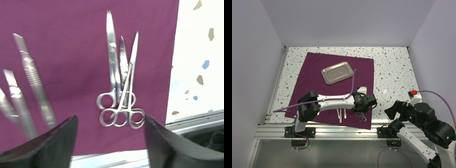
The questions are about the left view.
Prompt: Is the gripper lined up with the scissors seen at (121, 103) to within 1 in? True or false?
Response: False

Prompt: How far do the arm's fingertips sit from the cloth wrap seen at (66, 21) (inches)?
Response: 5.7

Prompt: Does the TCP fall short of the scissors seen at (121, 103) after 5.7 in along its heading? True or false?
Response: False

